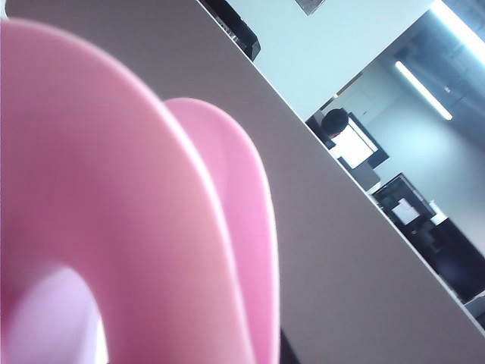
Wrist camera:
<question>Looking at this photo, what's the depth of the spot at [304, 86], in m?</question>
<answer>about 1.757 meters</answer>
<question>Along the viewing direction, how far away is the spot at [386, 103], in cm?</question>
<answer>about 349.1 centimeters</answer>
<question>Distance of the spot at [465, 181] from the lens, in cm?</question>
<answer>about 330.1 centimeters</answer>
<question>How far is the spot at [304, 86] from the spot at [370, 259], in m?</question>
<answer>about 1.385 meters</answer>
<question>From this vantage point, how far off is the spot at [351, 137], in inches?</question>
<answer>about 106.5 inches</answer>
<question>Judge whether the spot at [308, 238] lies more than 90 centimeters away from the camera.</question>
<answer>no</answer>
